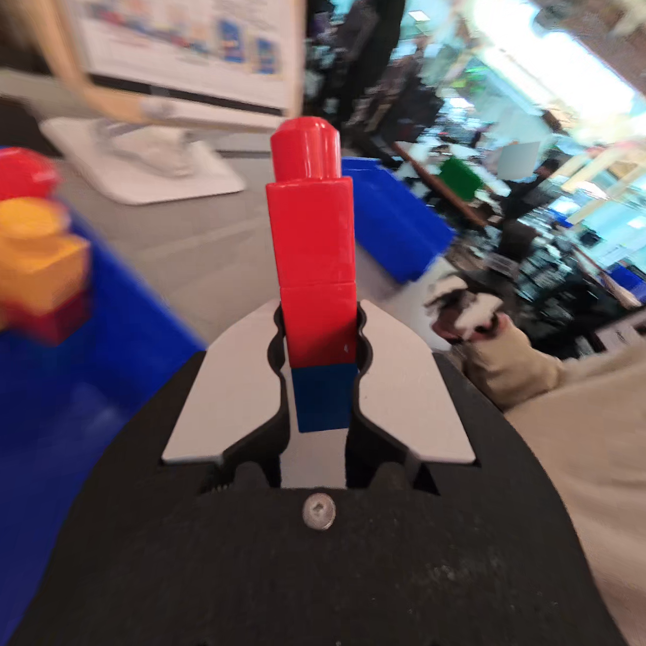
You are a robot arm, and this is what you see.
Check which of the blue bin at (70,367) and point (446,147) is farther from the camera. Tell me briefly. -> Point (446,147) is deeper.
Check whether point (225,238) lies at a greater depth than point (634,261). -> No.
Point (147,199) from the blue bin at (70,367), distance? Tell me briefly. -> About 24.8 centimetres apart.
